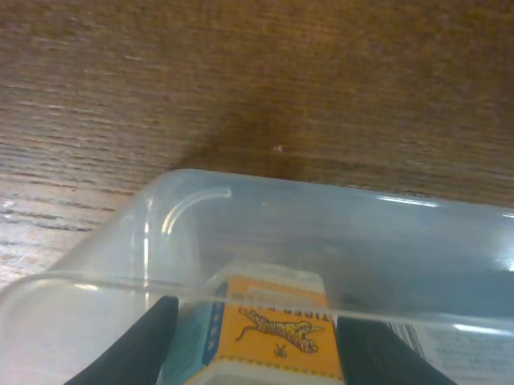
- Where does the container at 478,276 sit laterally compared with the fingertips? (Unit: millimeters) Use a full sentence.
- The sideways correction needed to align the end effector with the container at 478,276 is 80 mm right.
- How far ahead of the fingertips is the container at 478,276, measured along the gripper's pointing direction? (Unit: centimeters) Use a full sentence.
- Along where the gripper points, the separation between its tips and the container at 478,276 is 3.1 cm.
